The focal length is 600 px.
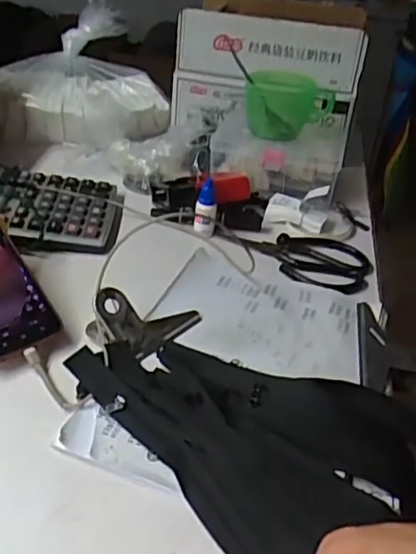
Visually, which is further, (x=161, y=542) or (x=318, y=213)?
(x=318, y=213)

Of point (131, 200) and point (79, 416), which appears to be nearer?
point (79, 416)

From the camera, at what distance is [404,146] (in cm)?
213.8

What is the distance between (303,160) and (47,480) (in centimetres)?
52.9

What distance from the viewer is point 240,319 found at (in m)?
0.587

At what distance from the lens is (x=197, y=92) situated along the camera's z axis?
91.9 centimetres

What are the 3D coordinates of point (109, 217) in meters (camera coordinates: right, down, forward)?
(-0.120, -0.072, 0.723)

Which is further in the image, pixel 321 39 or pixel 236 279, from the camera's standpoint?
pixel 321 39

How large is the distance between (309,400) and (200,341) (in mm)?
120

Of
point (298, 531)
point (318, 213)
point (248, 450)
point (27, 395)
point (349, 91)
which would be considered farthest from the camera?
point (349, 91)

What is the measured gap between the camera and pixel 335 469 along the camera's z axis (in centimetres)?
44.0

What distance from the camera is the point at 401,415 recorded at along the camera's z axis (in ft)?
1.602

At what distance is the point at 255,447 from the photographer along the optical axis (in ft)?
1.425

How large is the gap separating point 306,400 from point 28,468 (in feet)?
0.726

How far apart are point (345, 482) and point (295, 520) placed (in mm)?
56

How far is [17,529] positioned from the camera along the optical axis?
0.391 metres

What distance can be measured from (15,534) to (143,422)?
4.69 inches

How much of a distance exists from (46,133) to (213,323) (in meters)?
0.488

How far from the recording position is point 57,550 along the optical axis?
1.258ft

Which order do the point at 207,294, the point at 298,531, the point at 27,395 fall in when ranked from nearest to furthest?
the point at 298,531
the point at 27,395
the point at 207,294

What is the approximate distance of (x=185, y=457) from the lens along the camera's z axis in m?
0.432

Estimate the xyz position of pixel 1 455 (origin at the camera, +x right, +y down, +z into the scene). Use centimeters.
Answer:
(-15.4, 13.3, 44.0)

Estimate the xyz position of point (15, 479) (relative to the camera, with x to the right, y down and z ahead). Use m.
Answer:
(-0.138, 0.145, 0.423)
